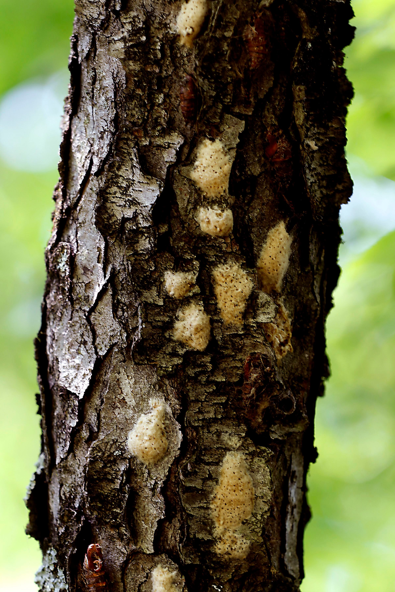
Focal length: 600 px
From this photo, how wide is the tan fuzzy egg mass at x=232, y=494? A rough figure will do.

I'd estimate 2 cm.

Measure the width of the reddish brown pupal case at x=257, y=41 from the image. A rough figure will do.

I'd say 1 cm.

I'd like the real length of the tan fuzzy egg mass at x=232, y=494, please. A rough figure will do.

Roughly 4 cm at its longest.

